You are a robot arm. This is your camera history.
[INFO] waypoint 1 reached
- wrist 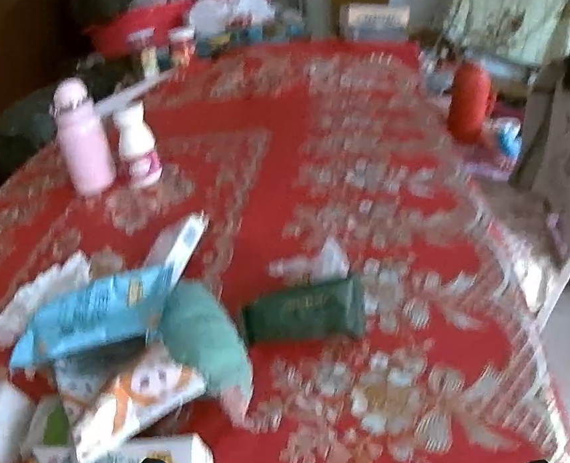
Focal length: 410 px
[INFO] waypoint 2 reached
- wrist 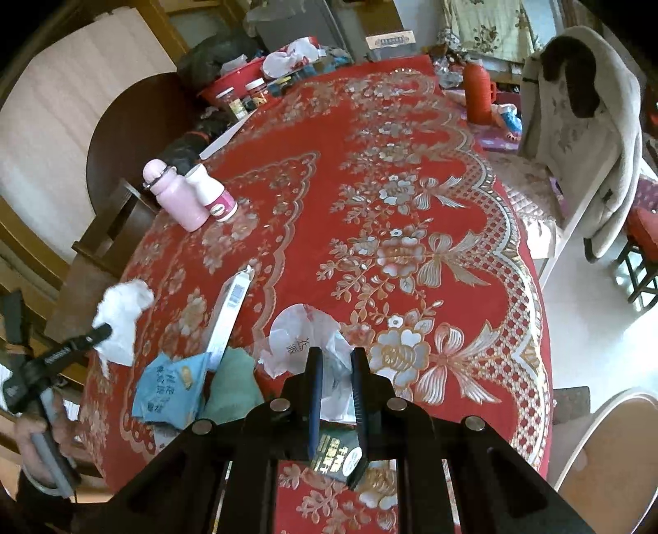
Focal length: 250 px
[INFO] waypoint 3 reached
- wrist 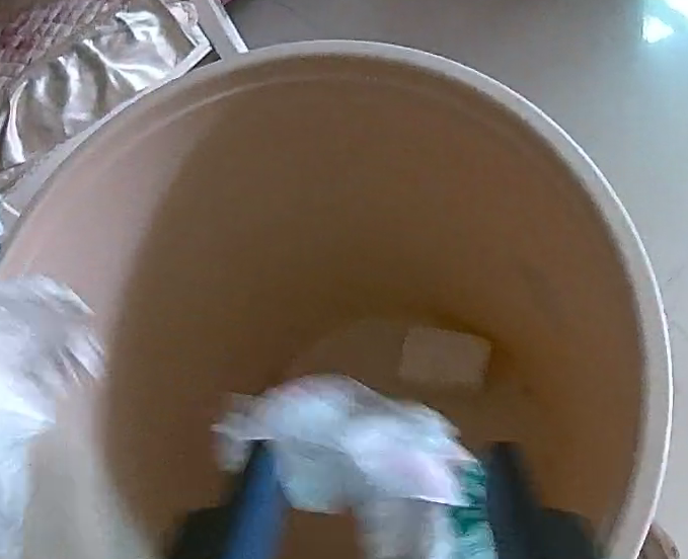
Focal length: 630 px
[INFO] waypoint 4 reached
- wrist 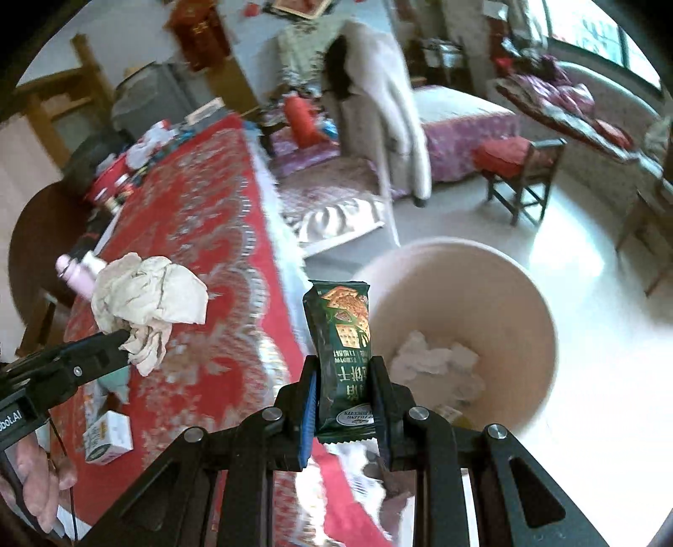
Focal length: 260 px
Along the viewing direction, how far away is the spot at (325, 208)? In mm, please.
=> 812 mm
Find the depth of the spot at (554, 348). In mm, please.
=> 197 mm
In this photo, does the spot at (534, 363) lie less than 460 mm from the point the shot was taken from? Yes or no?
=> yes
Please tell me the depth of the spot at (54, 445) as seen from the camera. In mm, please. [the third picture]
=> 263 mm
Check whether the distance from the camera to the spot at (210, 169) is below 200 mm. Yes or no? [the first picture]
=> no
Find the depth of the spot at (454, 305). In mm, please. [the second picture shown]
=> 203 mm
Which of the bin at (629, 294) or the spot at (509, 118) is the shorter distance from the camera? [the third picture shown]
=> the bin at (629, 294)
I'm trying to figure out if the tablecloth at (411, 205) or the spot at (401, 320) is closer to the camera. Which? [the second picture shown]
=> the spot at (401, 320)
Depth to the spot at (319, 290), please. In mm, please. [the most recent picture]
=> 127 mm
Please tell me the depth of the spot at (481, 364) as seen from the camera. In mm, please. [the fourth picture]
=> 417 mm
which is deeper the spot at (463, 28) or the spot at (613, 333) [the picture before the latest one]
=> the spot at (463, 28)
